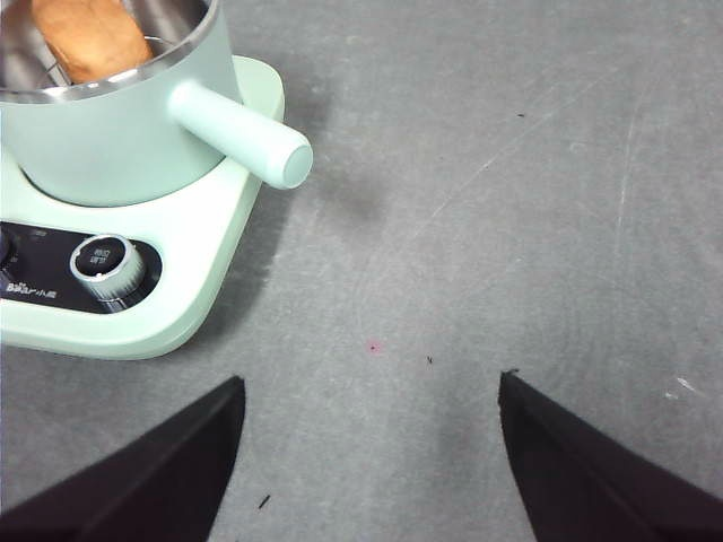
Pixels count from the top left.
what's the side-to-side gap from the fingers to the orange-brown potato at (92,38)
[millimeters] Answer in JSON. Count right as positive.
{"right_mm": -151}
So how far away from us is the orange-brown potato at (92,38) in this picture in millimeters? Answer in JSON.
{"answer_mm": 276}
